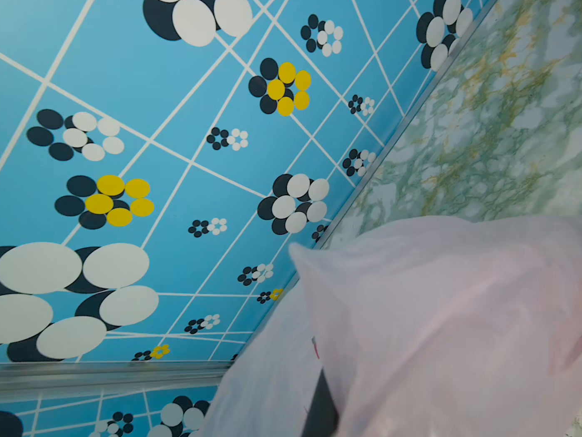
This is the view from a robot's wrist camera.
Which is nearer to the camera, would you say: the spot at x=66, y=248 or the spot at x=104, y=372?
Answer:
the spot at x=66, y=248
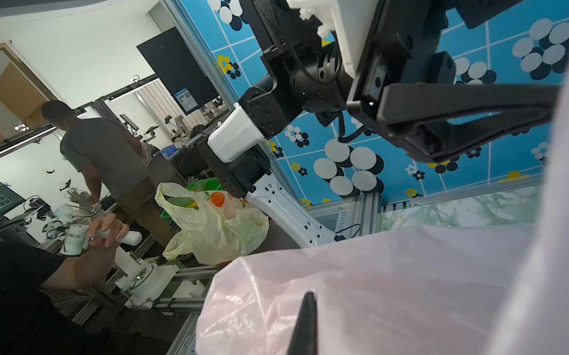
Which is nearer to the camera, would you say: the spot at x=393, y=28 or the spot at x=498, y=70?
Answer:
the spot at x=393, y=28
